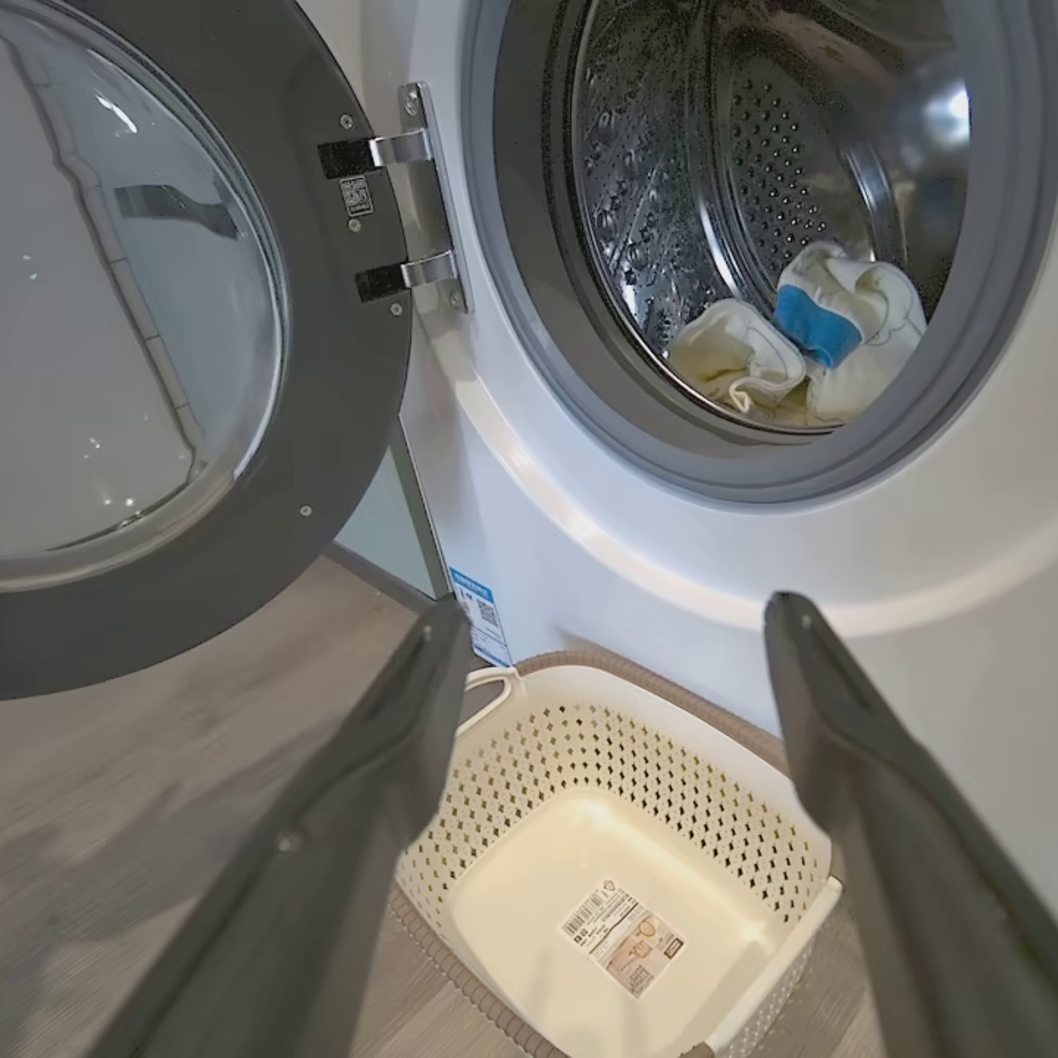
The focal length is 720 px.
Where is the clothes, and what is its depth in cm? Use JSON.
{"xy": [814, 344], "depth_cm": 51.1}
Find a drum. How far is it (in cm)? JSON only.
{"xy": [711, 146], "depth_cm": 63.1}
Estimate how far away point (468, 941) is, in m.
0.524
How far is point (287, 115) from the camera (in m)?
0.382
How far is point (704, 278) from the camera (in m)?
0.658
